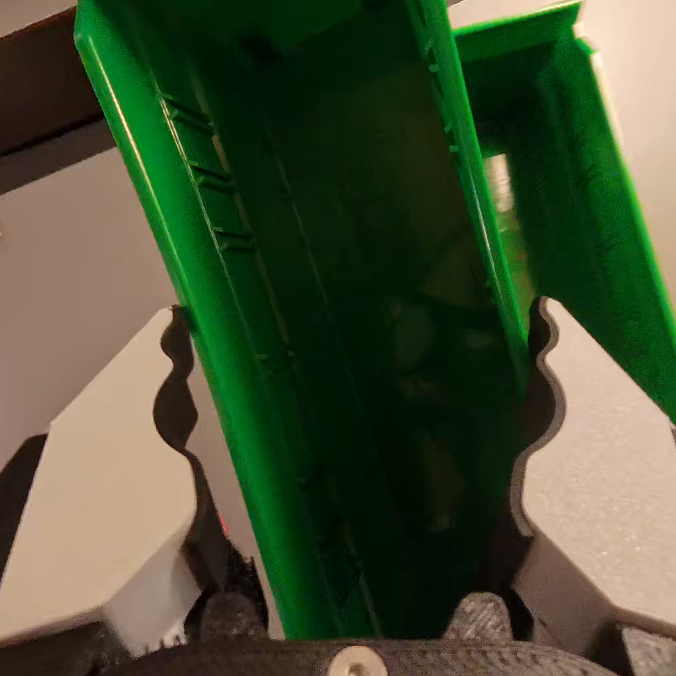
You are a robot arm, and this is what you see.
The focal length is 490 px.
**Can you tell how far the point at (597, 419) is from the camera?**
0.086 m

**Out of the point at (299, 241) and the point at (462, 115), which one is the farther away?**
the point at (299, 241)

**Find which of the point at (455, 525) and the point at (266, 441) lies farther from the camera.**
the point at (455, 525)

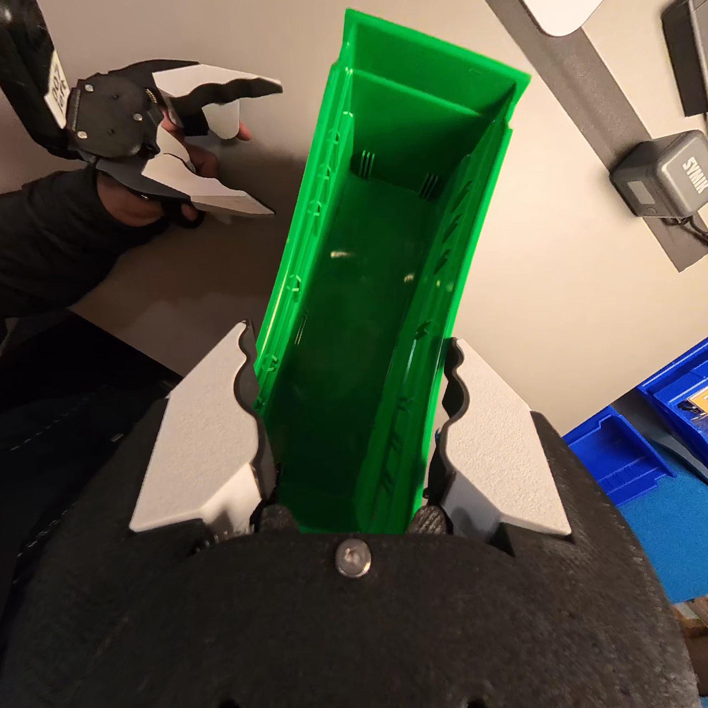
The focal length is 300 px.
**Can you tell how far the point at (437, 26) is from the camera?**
0.290 m

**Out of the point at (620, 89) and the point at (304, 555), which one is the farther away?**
the point at (620, 89)

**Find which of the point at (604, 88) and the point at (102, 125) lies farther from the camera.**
the point at (604, 88)

